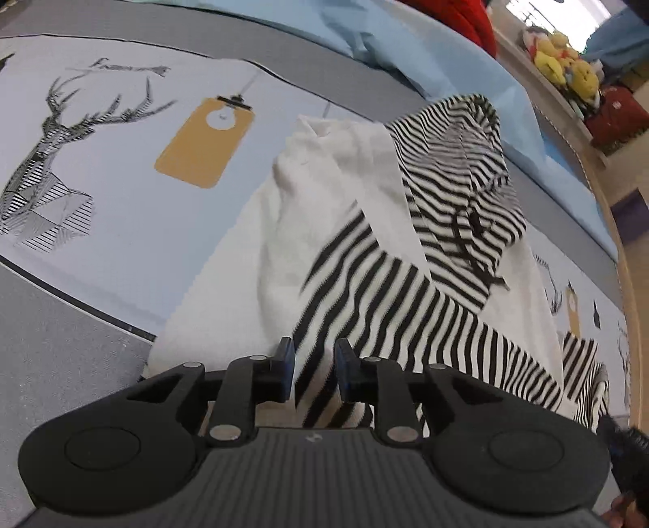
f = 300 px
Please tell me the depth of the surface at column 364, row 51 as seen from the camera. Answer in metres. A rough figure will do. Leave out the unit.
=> 0.40
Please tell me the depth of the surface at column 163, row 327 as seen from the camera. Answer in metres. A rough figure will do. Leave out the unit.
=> 0.19
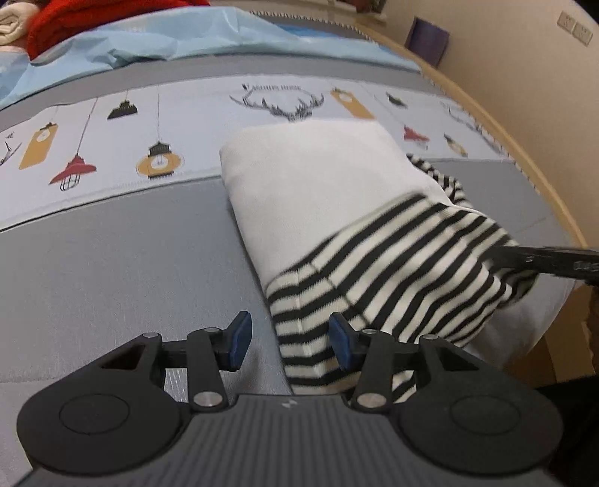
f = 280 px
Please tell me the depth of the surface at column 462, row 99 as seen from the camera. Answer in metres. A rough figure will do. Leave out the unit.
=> 0.73
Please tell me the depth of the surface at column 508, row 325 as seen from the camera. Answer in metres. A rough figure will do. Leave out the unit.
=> 0.29
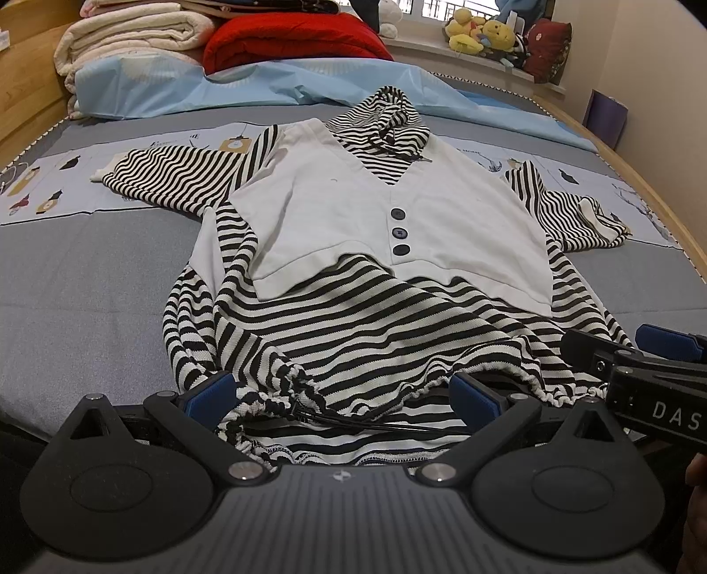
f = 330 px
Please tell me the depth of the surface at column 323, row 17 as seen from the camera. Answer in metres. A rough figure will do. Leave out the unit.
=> 0.70
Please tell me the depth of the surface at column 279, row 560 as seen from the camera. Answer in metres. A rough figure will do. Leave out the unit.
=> 0.04
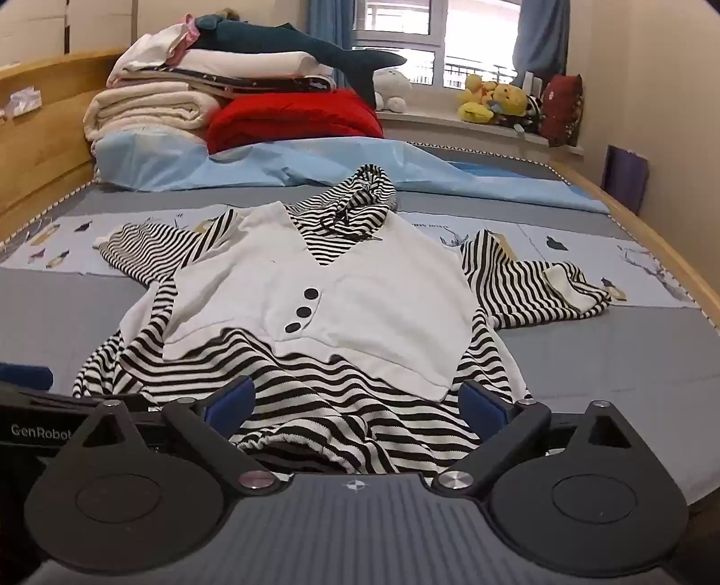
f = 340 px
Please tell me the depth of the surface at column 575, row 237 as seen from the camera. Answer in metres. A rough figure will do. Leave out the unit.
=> 0.72
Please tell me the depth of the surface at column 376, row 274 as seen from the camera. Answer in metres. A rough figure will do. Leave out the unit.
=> 0.53
